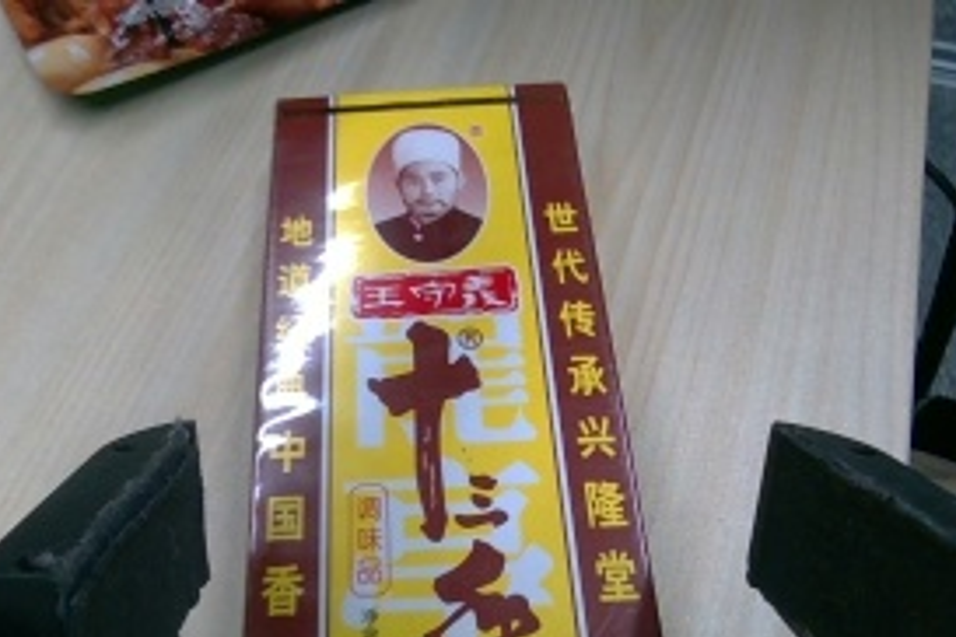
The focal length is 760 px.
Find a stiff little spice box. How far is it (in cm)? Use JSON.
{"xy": [453, 621], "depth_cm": 10.5}
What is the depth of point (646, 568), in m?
0.107
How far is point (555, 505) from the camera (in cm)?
11.1
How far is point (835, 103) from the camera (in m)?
0.178
